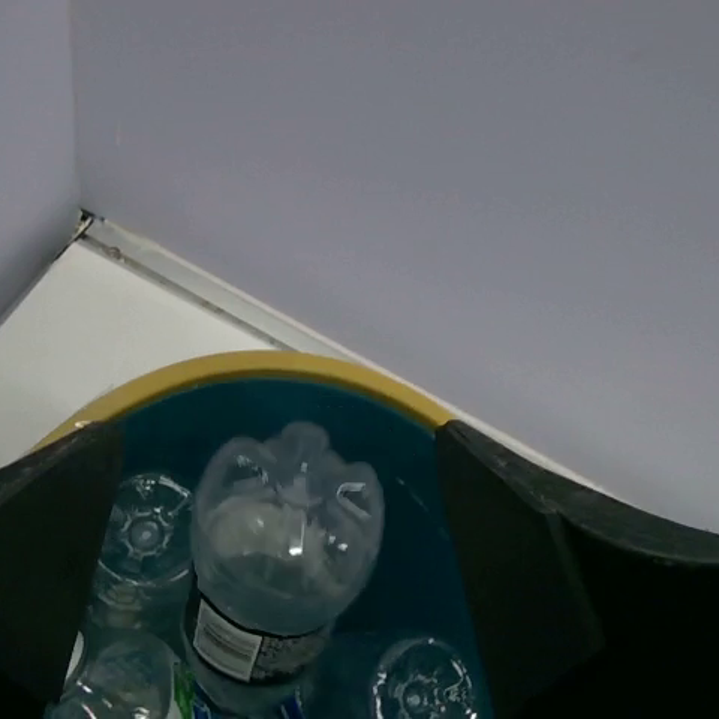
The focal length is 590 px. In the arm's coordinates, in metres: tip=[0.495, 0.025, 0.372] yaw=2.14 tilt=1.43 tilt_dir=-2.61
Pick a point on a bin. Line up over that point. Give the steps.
Bin: at (262, 370)
Going straight down, the gripper lands at: (188, 556)
Gap right in the image ≈ 0.016 m
Gap up in the image ≈ 0.064 m
Image right, in the arm's axes = (cos(yaw), sin(yaw)) = (cos(2.14), sin(2.14)) = (-0.539, 0.842)
Image up, in the arm's axes = (-sin(yaw), cos(yaw)) = (-0.842, -0.539)
Move = gap right * image right + gap up * image up = 0.016 * (-0.539, 0.842) + 0.064 * (-0.842, -0.539) = (-0.063, -0.021) m
New position = tip + move = (0.495, 0.025) + (-0.063, -0.021) = (0.432, 0.004) m
Length of the move = sqrt((-0.063)^2 + (-0.021)^2) = 0.066 m
Lined up to begin with (within 0.02 m)? 0.066 >= 0.02, so no
